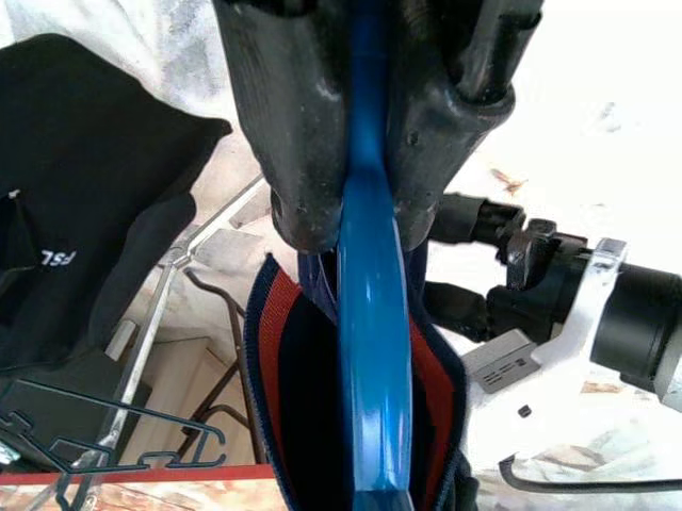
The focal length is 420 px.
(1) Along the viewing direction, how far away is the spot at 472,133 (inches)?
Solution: About 2.5 inches.
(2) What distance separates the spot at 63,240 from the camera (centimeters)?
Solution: Depth: 54.8 centimeters.
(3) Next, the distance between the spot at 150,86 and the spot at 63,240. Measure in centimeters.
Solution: I get 55.0 centimeters.
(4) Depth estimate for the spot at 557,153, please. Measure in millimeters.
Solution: 946 millimeters or so.
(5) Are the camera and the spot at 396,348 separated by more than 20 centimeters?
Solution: No
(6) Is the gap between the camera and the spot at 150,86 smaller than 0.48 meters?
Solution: No
